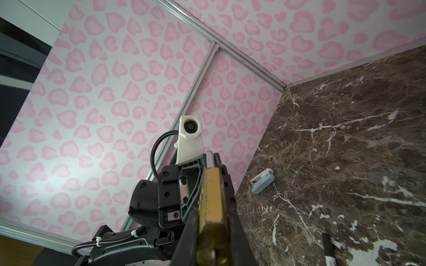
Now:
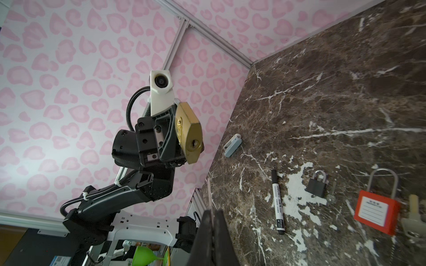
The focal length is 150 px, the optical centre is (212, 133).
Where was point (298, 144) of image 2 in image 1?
[364, 205]
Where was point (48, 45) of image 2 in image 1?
[85, 69]
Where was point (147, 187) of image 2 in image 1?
[166, 246]
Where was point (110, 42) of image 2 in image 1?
[141, 65]
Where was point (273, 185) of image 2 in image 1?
[328, 258]
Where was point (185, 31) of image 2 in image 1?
[214, 53]
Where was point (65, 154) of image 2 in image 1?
[88, 174]
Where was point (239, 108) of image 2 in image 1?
[270, 136]
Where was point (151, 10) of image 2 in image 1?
[182, 33]
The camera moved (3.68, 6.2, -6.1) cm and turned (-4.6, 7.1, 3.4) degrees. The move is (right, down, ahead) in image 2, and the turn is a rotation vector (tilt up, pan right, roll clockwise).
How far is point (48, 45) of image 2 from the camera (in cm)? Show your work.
Match in image 1: (85, 69)
Lens distortion: small, but non-square pixels can throw off triangulation
Estimated depth ≈ 58.4 cm
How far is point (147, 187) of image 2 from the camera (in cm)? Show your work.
Match in image 1: (166, 246)
Lens distortion: small, but non-square pixels can throw off triangulation
Estimated depth ≈ 32.7 cm
